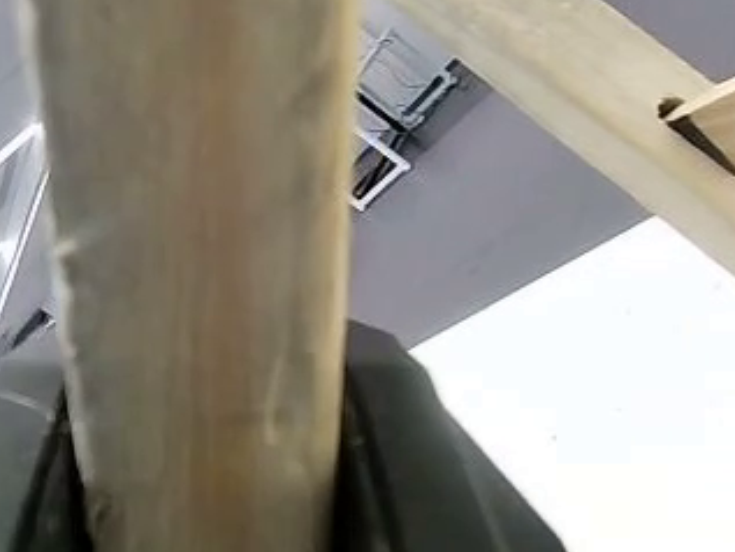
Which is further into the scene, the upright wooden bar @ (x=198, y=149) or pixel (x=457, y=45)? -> Pixel (x=457, y=45).
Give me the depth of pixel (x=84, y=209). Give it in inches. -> About 2.1 in.
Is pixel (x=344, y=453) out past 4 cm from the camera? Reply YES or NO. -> YES.
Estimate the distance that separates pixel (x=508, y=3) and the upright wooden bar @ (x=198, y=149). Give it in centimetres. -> About 21.4 cm.
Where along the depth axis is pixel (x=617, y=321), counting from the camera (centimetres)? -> About 46.0 cm.
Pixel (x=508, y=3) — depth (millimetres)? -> About 244 mm.
